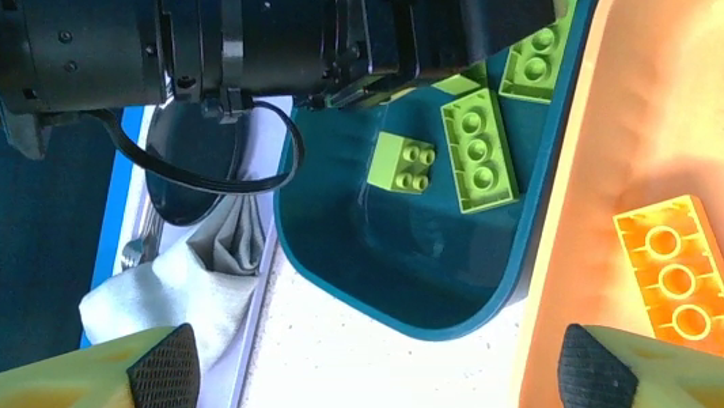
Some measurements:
Would the left arm have the shorter reach to the green lego located at 484,177, if arms stood at the photo's left and right edges?
Answer:
no
Would cropping away the right half of this picture keep the green lego located at 484,177 in view?
Answer:
no
